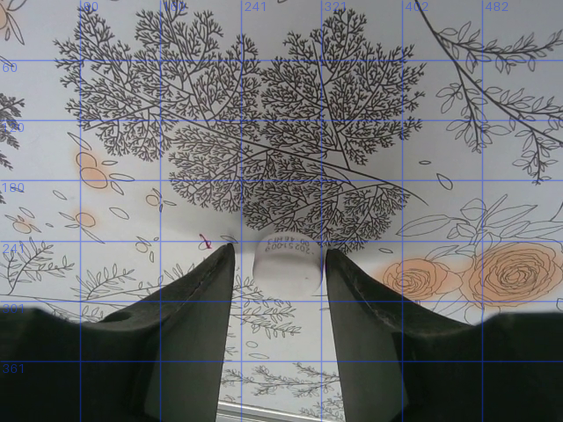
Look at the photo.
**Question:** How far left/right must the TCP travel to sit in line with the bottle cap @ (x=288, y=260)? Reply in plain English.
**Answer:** Estimate: 0.4 cm to the right.

